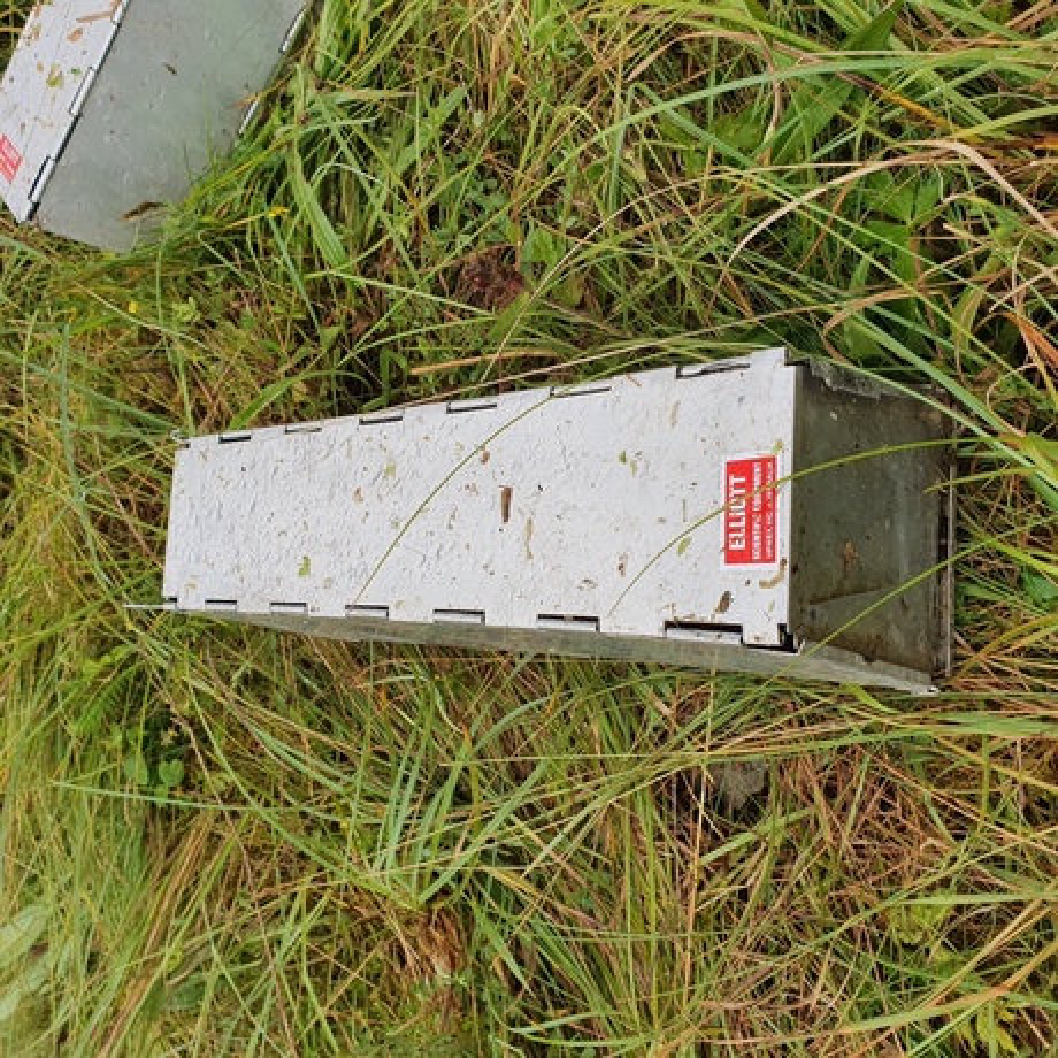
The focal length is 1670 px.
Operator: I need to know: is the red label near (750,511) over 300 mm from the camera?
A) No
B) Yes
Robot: B) Yes
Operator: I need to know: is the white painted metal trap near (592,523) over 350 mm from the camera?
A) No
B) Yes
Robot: B) Yes
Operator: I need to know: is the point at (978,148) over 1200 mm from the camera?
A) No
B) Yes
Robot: A) No
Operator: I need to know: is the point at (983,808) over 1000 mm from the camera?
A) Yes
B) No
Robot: B) No
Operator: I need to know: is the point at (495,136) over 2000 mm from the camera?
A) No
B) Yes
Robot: A) No
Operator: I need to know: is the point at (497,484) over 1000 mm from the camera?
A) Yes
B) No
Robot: B) No
